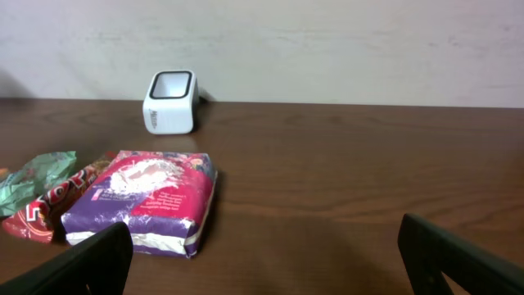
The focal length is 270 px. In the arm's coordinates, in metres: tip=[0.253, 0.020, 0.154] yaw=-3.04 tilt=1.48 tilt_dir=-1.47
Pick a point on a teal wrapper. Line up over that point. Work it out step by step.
Teal wrapper: pixel (47, 169)
Going straight down, the gripper lands: below the picture
Gap right in the picture ≈ -0.286 m
Gap up in the picture ≈ 0.222 m
Picture right, in the arm's axes = (cos(yaw), sin(yaw)) = (cos(-3.04), sin(-3.04)) = (-0.995, -0.101)
Picture up, in the arm's axes = (-sin(yaw), cos(yaw)) = (0.101, -0.995)
Move = gap right * picture right + gap up * picture up = -0.286 * (-0.995, -0.101) + 0.222 * (0.101, -0.995) = (0.307, -0.192) m
New position = tip + move = (0.253, 0.020) + (0.307, -0.192) = (0.560, -0.172) m
Length of the move = sqrt(0.307^2 + (-0.192)^2) = 0.362 m
Lined up before the move (within 0.02 m)? 0.362 >= 0.02, so no
